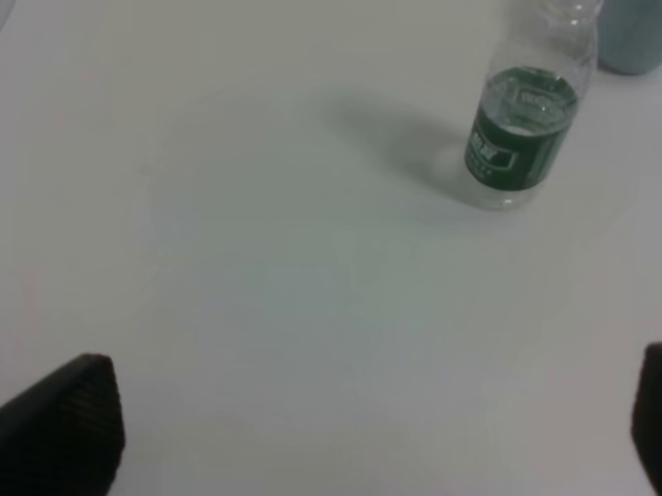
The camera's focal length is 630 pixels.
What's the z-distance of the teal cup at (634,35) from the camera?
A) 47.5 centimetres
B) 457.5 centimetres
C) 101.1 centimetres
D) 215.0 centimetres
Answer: A
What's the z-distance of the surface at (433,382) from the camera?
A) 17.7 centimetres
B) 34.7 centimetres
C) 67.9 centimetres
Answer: B
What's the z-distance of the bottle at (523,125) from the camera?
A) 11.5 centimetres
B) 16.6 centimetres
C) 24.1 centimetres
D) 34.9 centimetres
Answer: D
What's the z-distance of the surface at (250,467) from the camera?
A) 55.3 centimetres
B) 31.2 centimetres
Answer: B
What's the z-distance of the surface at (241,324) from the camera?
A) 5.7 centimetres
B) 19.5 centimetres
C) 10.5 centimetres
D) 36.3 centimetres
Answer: D
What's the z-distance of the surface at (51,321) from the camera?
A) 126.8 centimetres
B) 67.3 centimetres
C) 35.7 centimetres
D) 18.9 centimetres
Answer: C
